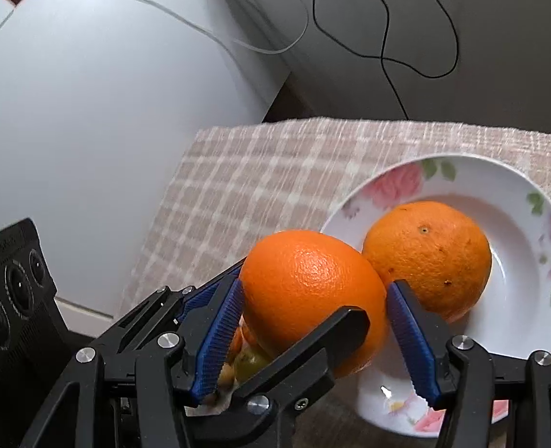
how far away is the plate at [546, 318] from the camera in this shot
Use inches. Around 4.1 in.
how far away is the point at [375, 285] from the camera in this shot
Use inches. Around 4.6 in.
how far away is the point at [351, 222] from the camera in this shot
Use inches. Around 8.1 in.
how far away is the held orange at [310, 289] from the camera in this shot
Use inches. Around 4.3 in.
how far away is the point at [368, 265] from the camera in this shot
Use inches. Around 4.8 in.
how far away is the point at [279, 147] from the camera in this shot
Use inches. Around 12.8 in.
